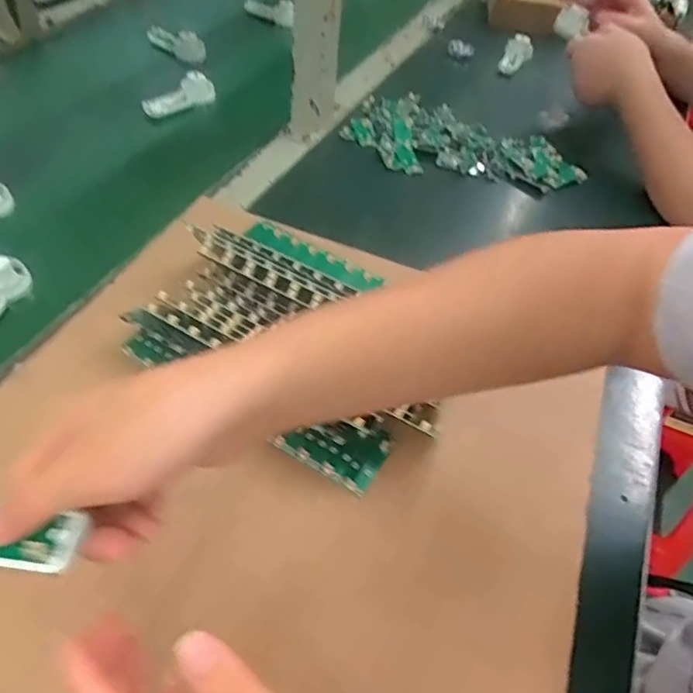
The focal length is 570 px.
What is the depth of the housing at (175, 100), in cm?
70.2
